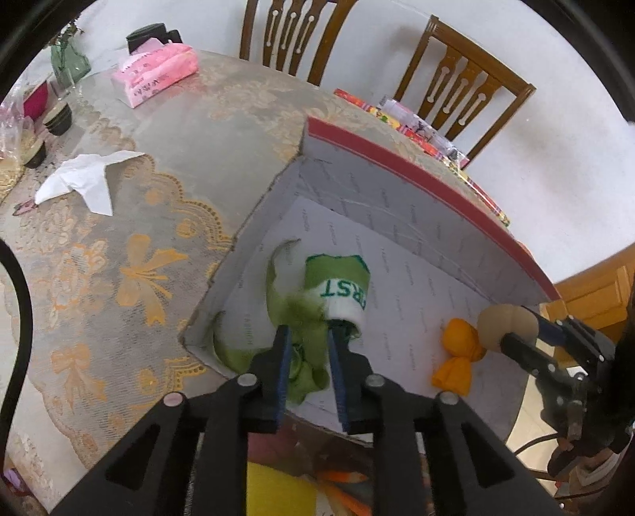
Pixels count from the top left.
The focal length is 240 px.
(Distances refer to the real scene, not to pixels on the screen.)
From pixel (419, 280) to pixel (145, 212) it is 0.273 meters.
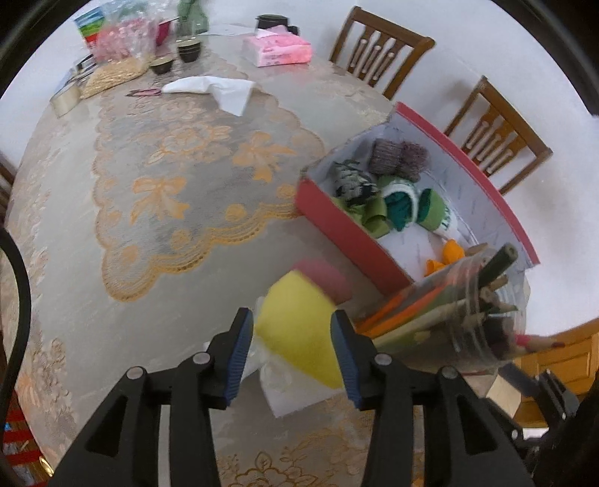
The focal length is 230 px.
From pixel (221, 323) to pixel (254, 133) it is 0.233 meters.
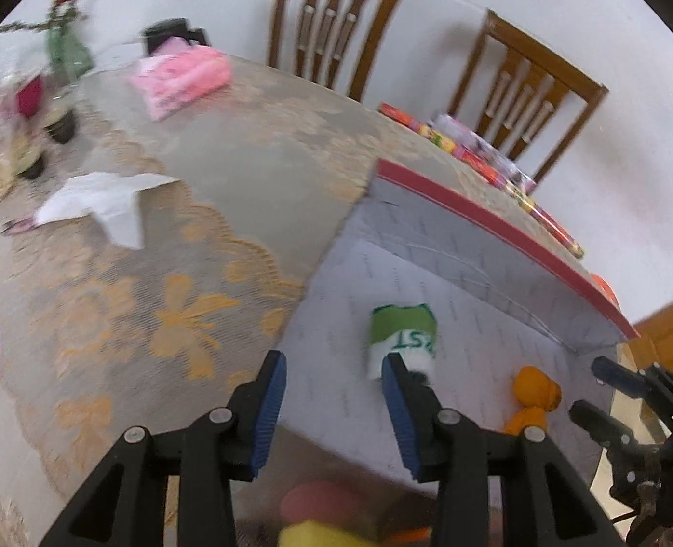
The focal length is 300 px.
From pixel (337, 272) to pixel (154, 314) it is 0.153 meters.
